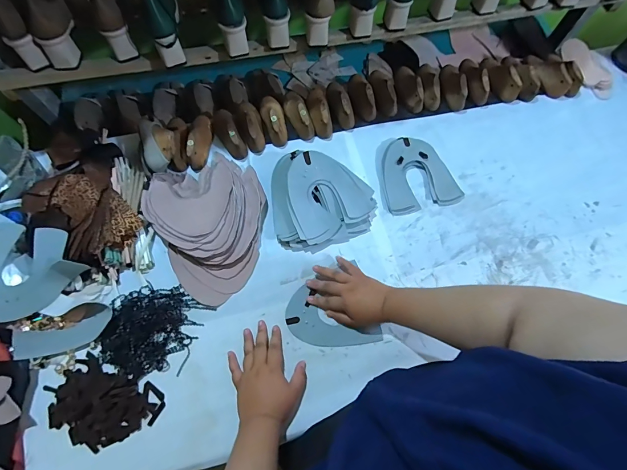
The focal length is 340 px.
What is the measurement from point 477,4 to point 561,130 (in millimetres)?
357

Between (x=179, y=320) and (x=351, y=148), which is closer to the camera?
(x=179, y=320)

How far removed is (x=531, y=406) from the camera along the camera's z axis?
22.3 cm

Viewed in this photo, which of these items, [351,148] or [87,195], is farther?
[351,148]

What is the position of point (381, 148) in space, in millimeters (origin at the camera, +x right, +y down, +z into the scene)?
(154, -196, 761)

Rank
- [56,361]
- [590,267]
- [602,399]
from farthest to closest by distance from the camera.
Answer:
[590,267] → [56,361] → [602,399]

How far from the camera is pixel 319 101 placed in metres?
0.770

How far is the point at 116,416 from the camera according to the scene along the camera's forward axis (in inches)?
21.66

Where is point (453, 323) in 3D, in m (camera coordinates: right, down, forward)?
(0.190, 0.120, 0.457)

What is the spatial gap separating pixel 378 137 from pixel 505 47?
67.2 centimetres

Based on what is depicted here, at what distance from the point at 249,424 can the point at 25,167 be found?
64.1 centimetres

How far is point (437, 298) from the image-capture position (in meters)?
0.478

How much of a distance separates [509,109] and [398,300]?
1.965 ft

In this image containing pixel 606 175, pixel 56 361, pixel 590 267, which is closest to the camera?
pixel 56 361

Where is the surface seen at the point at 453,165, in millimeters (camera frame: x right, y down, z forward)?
(314, -157, 753)

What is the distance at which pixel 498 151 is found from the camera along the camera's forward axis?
76.4 cm

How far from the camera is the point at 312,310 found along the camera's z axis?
25.08 inches

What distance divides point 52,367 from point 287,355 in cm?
41.7

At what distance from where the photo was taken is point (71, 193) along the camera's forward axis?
2.079 feet

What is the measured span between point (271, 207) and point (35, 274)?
0.439 metres

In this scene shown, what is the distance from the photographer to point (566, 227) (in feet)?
2.323

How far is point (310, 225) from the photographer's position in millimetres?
660

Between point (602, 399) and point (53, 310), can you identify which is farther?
point (53, 310)
